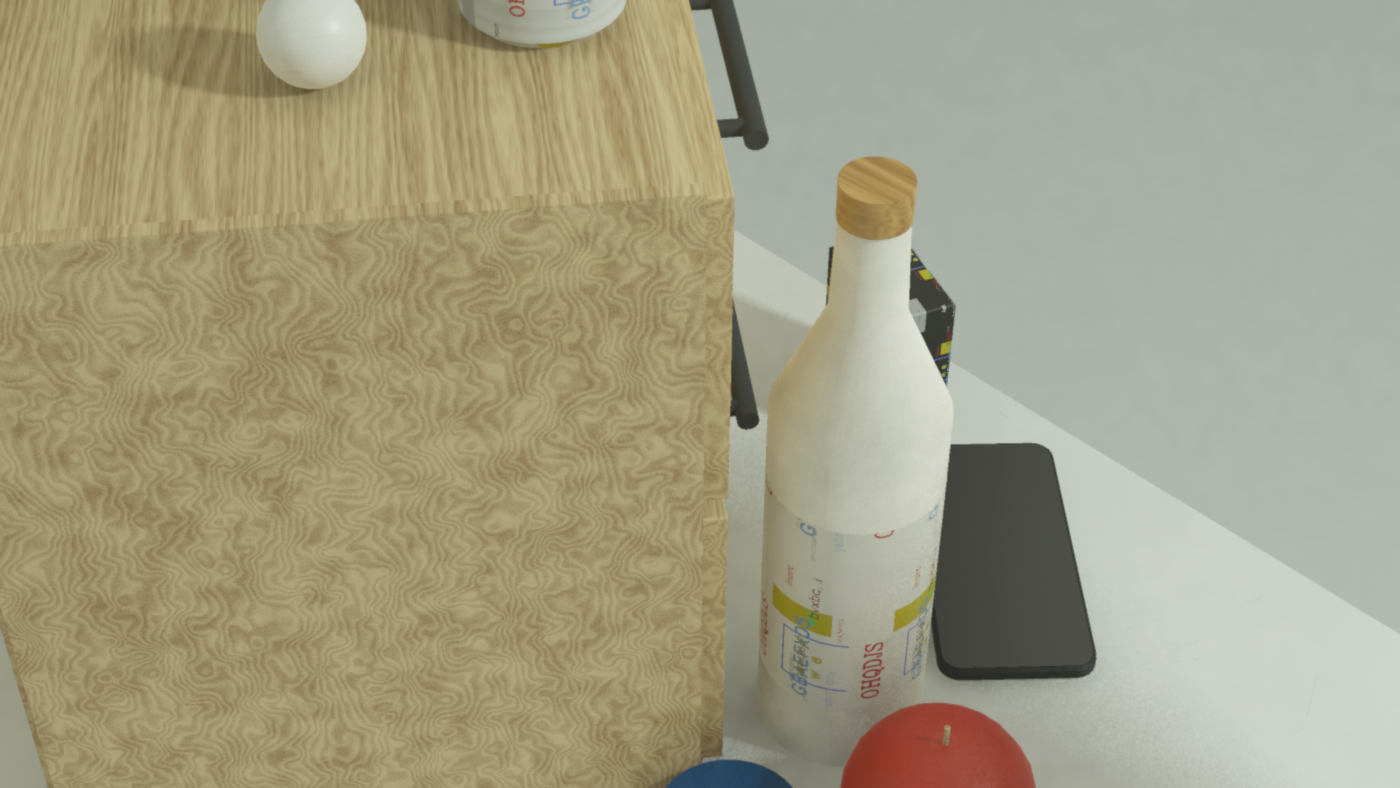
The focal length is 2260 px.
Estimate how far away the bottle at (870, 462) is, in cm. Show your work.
True size ≈ 7.4 cm
Edges: (766, 454), (947, 468)
Apparent size = sqrt((947 - 766)^2 + (468 - 454)^2) = 182 px
Distance = focal length * true size / apparent size = 2260 * 7.4 / 182 = 91.9 cm
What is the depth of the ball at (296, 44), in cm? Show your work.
True size ≈ 3.9 cm
Edges: (257, 44), (365, 44)
Apparent size = 365 - 257 = 108 px
Distance = focal length * true size / apparent size = 2260 * 3.9 / 108 = 81.6 cm
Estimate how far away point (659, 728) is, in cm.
98.1
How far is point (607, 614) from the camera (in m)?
0.93
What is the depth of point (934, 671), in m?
1.07
